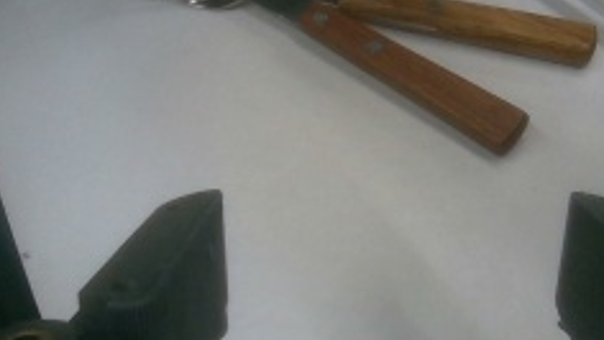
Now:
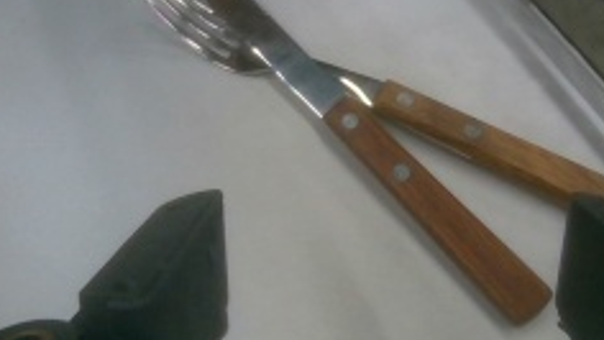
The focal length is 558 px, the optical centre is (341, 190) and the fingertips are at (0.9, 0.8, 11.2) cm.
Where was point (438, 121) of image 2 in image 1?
[400, 4]
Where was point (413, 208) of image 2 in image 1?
[388, 74]
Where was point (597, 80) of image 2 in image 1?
out of view
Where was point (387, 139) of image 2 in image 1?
[357, 25]
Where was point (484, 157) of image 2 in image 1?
[447, 24]
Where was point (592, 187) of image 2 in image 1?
[552, 31]
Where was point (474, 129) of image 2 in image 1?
[434, 4]
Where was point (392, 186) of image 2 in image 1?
[365, 61]
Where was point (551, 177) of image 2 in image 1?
[510, 27]
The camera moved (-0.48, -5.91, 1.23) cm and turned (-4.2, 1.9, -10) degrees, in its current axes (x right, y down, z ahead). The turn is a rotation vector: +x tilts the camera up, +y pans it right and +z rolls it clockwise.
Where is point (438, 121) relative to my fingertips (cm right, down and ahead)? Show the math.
Same point in image 1: (400, 4)
Lens distortion: small
Without the rotation = (400, 4) rotated by (4.2, -1.9, 10) degrees = (418, -30)
Disparity in y = -30 − 121 = -151 px
Pixels from centre = -30 − 190 = -220 px
Depth = (focal length × move down − pixels from centre × move ahead) / disparity = (558 × (-5.91) − (-220) × 1.23) / (-151) = (-3297.78 − (-270.6)) / (-151) = -3027.18 / (-151) = 20.0 cm
Right of the camera = (x − centre x) × depth / focal length = (438 − 341) × 20.0 / 558 = 3.5 cm
Down from the camera = (y − centre y) × depth / focal length = (121 − 190) × 20.0 / 558 = -2.5 cm
From the fingertips = (right, down, depth) − fingertips = (3.5, -2.5, 20.0) − (0.9, 0.8, 11.2) = (2.6, -3.3, 8.8) cm
Between the fingers? no
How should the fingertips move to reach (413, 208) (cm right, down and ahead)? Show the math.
Same point in image 1: (388, 74)
Lens distortion: small
Without the rotation = (388, 74) rotated by (4.2, -1.9, 10) degrees = (393, 40)
Disparity in y = 40 − 208 = -168 px
Pixels from centre = 40 − 190 = -150 px
Depth = (focal length × move down − pixels from centre × move ahead) / disparity = (558 × (-5.91) − (-150) × 1.23) / (-168) = (-3297.78 − (-184.5)) / (-168) = -3113.28 / (-168) = 18.5 cm
Right of the camera = (x − centre x) × depth / focal length = (413 − 341) × 18.5 / 558 = 2.4 cm
Down from the camera = (y − centre y) × depth / focal length = (208 − 190) × 18.5 / 558 = 0.6 cm
From the fingertips = (right, down, depth) − fingertips = (2.4, 0.6, 18.5) − (0.9, 0.8, 11.2) = (1.5, -0.2, 7.3) cm
Between the fingers? no
